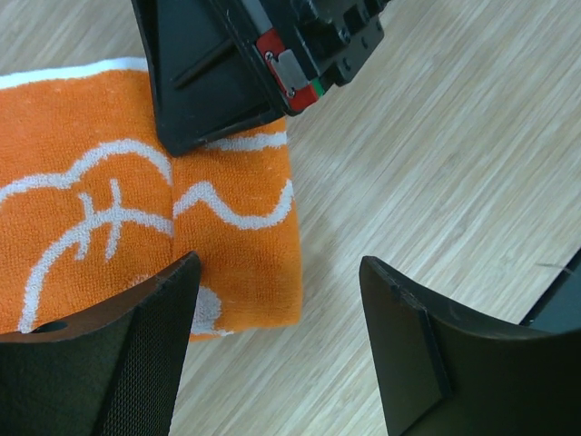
Input: whats closer to the camera point (40, 189) or point (329, 96)
Output: Point (40, 189).
Input: Depth reading at point (41, 125)?
Output: 15.4 cm.
Input: What distance is point (321, 43) from the camera at?
Output: 8.3 cm.
Input: Compute the depth of point (322, 232) in camera coordinates.
Output: 18.6 cm.
